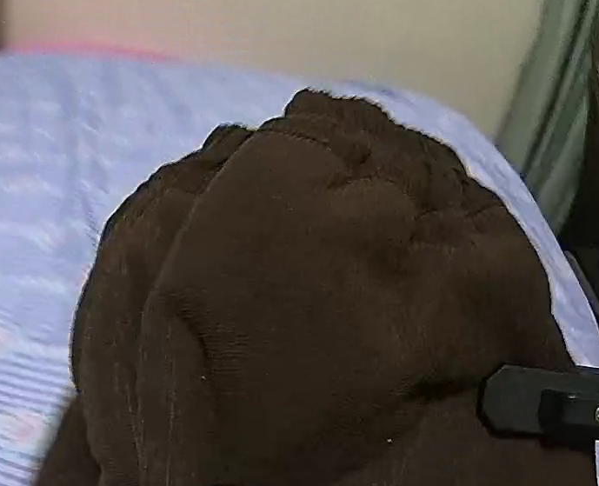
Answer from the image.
[request] How far does the spot at pixel (x=427, y=60) lie from the point of view of this shot?
A. 0.38 meters B. 2.84 meters C. 0.74 meters D. 1.45 meters
[reply] D.
[request] Tell me the distance from the viewpoint to the spot at pixel (x=502, y=76).
A. 0.99 meters B. 0.67 meters C. 1.45 meters
[reply] C.
[request] In terms of depth, which comes first from the camera: the spot at pixel (x=199, y=12) or the spot at pixel (x=396, y=474)?
A. the spot at pixel (x=199, y=12) B. the spot at pixel (x=396, y=474)
[reply] B.
[request] Work out how far the spot at pixel (x=218, y=78) is from the camera's viewpoint.
A. 1.08 meters B. 2.61 meters C. 0.70 meters D. 1.68 meters
[reply] C.
[request] Checking: how far is the spot at pixel (x=350, y=29) from my camera right now?
A. 1.43 meters B. 1.01 meters C. 2.03 meters
[reply] A.
[request] In this photo, does the spot at pixel (x=392, y=96) lie less than 1 meter from the point the shot was taken from?
A. Yes B. No
[reply] A.
[request] Between the spot at pixel (x=392, y=96) and the spot at pixel (x=396, y=474), what's the distance?
A. 5.78 meters B. 1.41 meters C. 0.70 meters D. 2.85 meters
[reply] C.
[request] What's the straight distance from the spot at pixel (x=218, y=78) over to the spot at pixel (x=502, y=76)?
A. 1.73 meters B. 4.52 meters C. 2.79 meters D. 1.07 meters
[reply] D.
